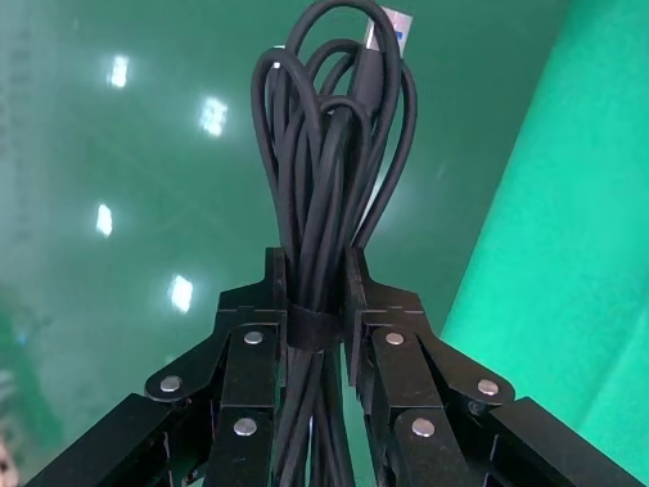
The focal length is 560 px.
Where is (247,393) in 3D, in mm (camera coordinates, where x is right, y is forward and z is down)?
(-14, 102, 28)

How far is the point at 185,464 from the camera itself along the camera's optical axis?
0.342 feet

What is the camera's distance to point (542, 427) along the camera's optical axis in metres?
0.101

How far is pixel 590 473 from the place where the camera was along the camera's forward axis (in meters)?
0.090

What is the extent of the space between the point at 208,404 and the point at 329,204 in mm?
66

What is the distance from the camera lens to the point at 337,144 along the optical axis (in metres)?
0.149

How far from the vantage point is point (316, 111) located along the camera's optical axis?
147 millimetres

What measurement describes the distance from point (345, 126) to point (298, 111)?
13 mm

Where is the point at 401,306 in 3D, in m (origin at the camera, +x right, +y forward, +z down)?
(0.019, 0.141, 0.016)

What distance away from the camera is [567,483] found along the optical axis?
8.9cm

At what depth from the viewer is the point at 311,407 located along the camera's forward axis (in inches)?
6.32

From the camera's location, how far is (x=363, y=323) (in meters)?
0.133

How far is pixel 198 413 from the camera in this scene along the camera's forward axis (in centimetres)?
10.6

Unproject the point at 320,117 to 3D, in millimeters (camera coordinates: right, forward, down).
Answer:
(-1, 149, -33)

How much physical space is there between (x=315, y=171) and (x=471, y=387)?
7.0 cm
